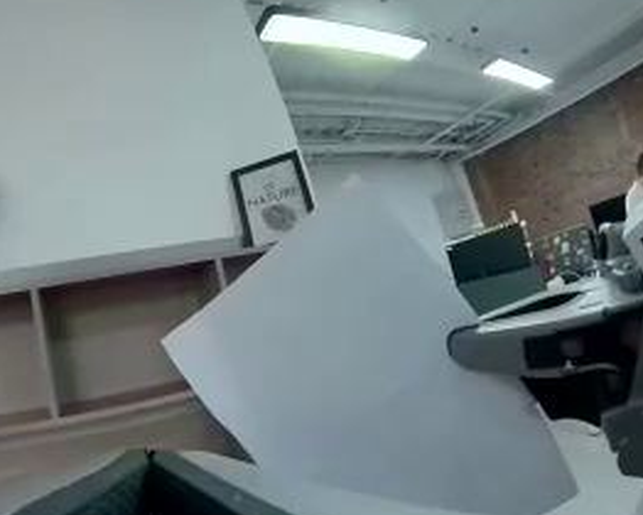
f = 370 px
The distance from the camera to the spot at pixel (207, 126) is 34 in.
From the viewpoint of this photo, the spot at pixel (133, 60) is 31 in away.
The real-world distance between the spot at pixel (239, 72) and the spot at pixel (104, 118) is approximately 16 in.
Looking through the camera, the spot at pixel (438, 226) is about 240 in away.
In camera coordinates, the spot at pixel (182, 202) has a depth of 30 in.
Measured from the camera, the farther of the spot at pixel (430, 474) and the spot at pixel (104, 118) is the spot at pixel (104, 118).
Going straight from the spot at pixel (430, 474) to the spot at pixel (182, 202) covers 27 in.
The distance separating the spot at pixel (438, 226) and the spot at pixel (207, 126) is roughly 221 in.
